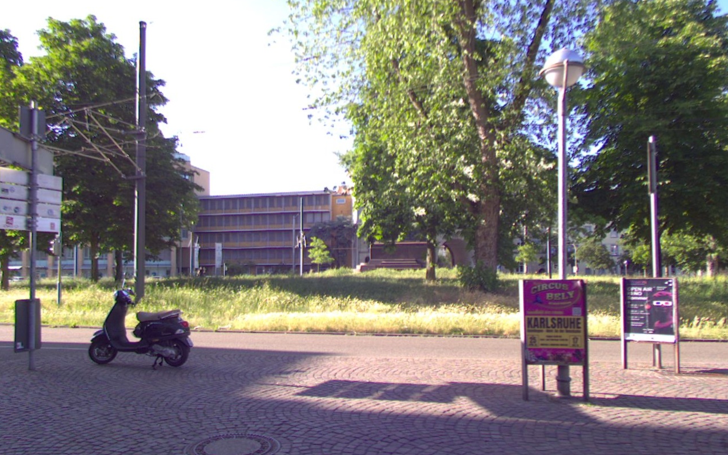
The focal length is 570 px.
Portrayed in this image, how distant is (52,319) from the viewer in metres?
21.1

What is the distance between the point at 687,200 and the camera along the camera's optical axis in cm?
2582

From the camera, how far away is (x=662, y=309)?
809cm

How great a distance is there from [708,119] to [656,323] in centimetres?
2281

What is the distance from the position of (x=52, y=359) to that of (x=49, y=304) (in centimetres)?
1505

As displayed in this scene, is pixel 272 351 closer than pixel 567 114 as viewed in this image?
No

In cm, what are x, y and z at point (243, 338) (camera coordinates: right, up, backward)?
(-308, -274, -1418)

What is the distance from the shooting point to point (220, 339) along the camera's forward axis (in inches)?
540

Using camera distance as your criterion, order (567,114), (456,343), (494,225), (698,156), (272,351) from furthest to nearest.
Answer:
(698,156) → (494,225) → (456,343) → (272,351) → (567,114)

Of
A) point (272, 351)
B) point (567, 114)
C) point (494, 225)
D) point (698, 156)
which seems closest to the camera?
point (567, 114)

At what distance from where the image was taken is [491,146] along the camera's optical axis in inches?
780

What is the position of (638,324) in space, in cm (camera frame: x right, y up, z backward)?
(378, -132, -819)

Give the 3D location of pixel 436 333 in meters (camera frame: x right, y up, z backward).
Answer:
(1.76, -2.54, -14.11)

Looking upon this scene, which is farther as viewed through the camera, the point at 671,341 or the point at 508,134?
the point at 508,134

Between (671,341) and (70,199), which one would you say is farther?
(70,199)

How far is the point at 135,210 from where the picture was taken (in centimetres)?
2183

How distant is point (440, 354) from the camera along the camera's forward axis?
1075cm

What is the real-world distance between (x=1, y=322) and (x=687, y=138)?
29.3m

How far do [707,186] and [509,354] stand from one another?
1935cm

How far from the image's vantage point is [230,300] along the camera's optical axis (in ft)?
69.3

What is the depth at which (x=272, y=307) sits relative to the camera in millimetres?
19833

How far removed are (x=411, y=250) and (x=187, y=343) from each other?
129ft

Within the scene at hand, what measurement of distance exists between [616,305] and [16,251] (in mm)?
31320
